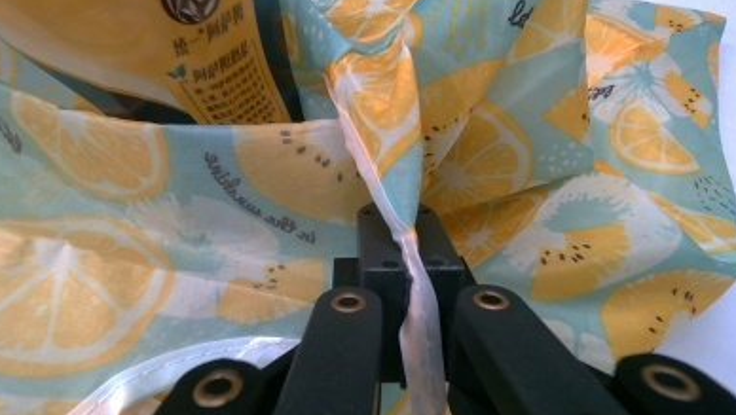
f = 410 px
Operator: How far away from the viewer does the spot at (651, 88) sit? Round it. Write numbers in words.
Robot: Seventeen centimetres.
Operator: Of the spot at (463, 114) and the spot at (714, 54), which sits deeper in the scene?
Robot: The spot at (714, 54).
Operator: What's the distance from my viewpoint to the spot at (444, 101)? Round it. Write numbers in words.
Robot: Ten centimetres.
